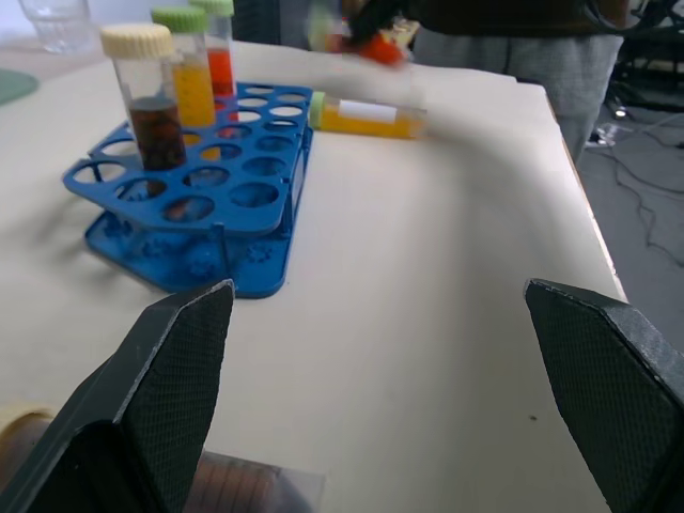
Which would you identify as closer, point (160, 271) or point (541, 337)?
point (541, 337)

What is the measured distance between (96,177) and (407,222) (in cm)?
20.7

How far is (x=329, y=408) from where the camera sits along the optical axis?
7.17 inches

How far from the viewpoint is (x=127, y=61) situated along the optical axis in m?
0.213

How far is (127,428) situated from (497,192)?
13.35 inches

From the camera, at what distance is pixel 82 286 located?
0.770 feet

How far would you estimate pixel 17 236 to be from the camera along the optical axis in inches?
10.52

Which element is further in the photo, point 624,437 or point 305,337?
point 305,337

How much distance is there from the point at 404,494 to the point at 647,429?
116 millimetres

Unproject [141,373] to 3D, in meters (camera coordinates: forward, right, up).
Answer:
(0.061, -0.029, -0.017)

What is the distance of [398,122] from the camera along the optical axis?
42.1 cm

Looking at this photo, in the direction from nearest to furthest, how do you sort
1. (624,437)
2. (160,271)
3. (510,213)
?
(624,437) → (160,271) → (510,213)

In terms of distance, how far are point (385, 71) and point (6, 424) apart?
0.660m

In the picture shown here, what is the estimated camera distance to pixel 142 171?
0.248m

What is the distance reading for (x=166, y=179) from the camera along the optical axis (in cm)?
24.3

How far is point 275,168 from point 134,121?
0.084m

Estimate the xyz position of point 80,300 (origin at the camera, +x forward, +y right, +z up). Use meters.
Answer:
(0.227, -0.143, -0.024)

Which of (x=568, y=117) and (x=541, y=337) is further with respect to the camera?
(x=568, y=117)

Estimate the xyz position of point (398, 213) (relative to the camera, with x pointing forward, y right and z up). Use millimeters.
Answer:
(314, 40, 33)

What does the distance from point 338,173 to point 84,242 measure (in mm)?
195

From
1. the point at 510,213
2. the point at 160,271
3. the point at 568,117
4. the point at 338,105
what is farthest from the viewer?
the point at 568,117

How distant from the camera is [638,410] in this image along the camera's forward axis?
62 millimetres

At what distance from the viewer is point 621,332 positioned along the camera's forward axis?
6.8cm
